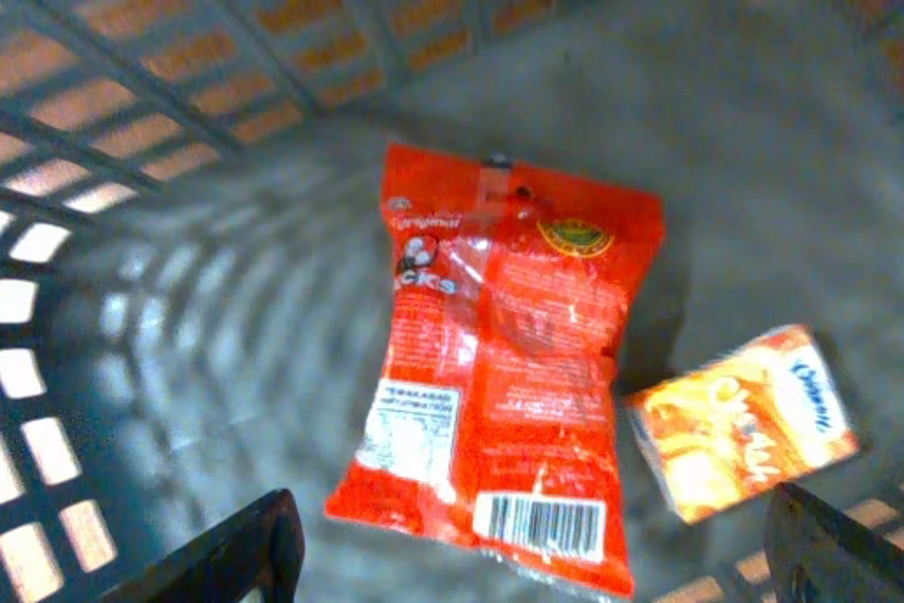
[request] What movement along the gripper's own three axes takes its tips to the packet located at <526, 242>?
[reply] Left 0.004 meters, then up 0.005 meters, then forward 0.126 meters.
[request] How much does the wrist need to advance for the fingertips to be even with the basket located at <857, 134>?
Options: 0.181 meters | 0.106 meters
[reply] 0.181 meters
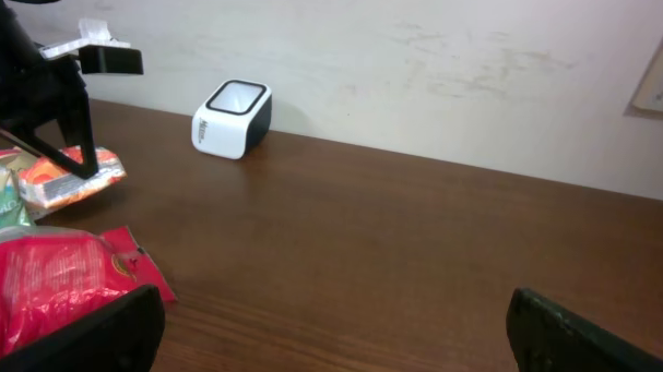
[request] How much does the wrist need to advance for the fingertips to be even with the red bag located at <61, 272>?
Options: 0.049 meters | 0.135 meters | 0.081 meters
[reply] 0.135 meters
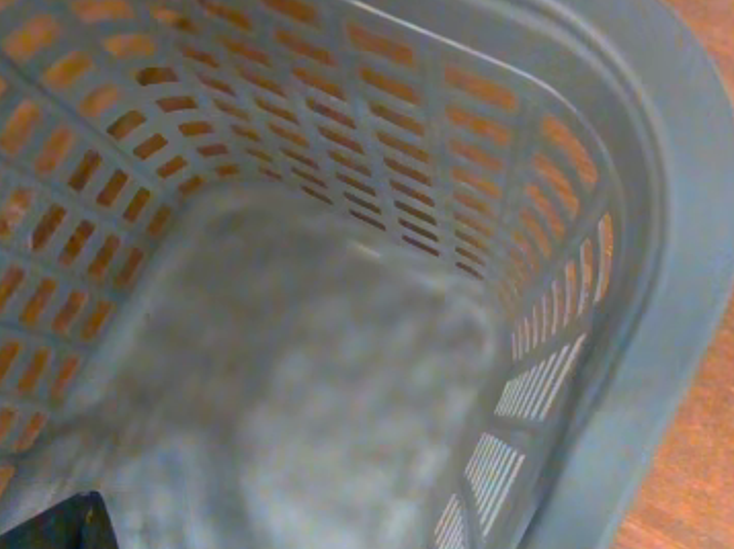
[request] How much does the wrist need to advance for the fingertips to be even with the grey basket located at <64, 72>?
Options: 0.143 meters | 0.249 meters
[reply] 0.249 meters
